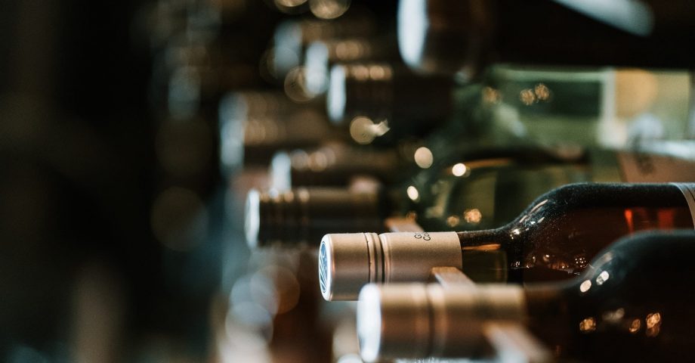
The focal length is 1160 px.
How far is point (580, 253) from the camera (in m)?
0.420
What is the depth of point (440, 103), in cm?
61.7
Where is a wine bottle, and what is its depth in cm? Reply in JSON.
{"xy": [369, 199], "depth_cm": 52.6}
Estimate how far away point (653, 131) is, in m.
0.560
